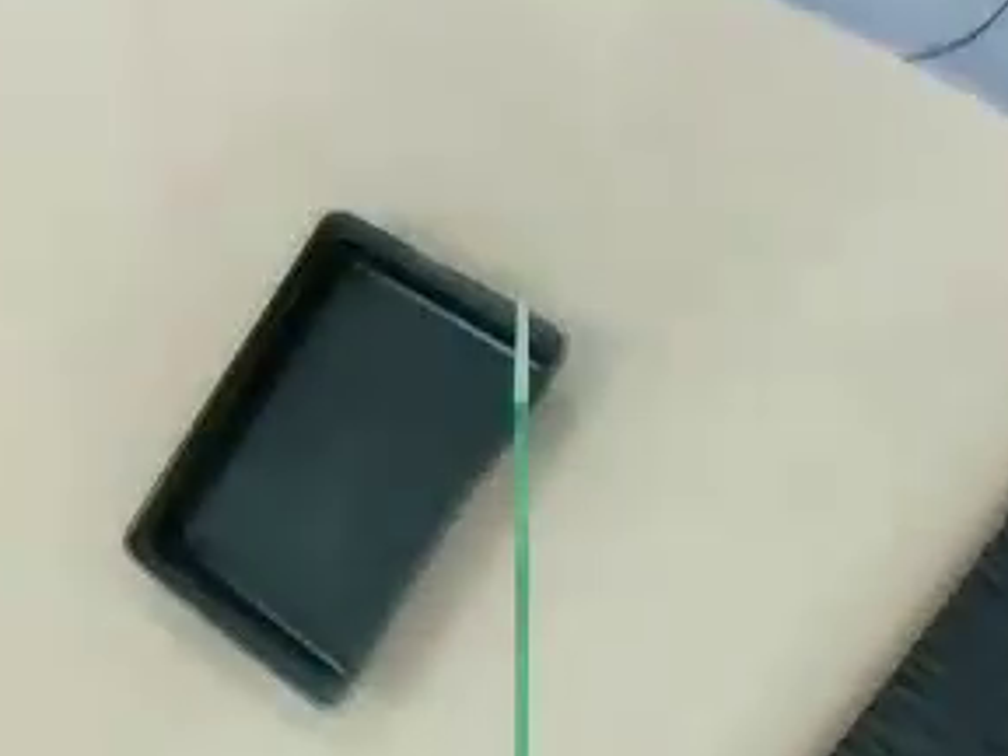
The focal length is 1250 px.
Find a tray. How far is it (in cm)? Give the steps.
Location: (348, 432)
Endpoints: (223, 380), (445, 521)
Size in pixels = √((445 − 223)² + (521 − 380)²) = 263 px
Real size ≈ 12.5 cm
Depth = focal length × real size / size in pixels = 1250 × 12.5 / 263 = 59.4 cm
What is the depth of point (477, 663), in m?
0.54
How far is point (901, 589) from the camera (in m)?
0.48
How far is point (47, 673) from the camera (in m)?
0.61
